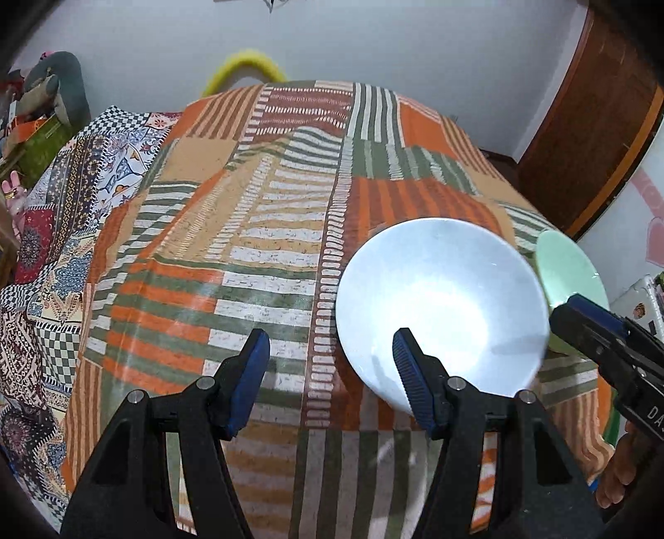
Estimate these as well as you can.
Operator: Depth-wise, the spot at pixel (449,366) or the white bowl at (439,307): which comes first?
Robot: spot at pixel (449,366)
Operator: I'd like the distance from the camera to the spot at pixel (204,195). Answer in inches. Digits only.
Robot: 9.9
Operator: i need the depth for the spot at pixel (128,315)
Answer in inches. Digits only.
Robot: 6.3
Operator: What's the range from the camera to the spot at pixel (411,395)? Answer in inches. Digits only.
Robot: 3.2
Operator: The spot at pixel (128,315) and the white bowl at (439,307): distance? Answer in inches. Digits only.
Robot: 10.2
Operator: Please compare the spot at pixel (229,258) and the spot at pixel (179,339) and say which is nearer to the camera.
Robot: spot at pixel (179,339)
